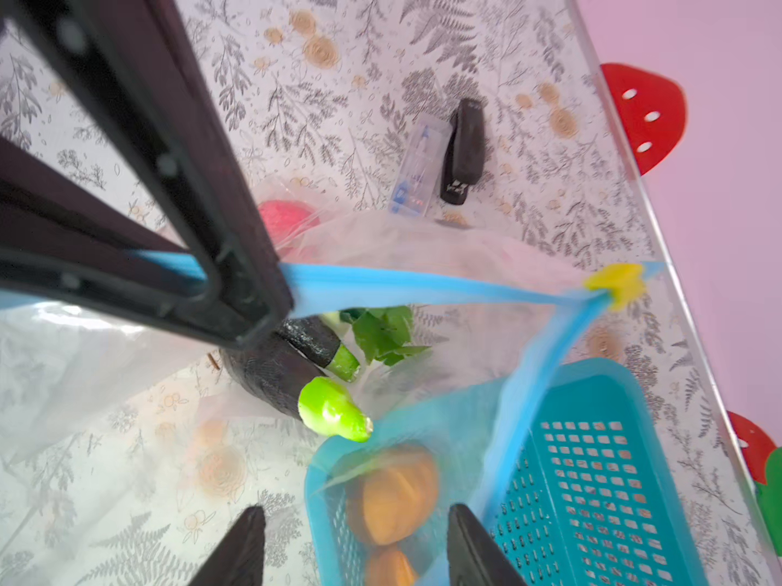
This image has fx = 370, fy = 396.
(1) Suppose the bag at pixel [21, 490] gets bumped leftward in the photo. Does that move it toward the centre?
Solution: No
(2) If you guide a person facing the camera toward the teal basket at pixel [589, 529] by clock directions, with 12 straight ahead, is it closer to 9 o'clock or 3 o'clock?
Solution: 9 o'clock
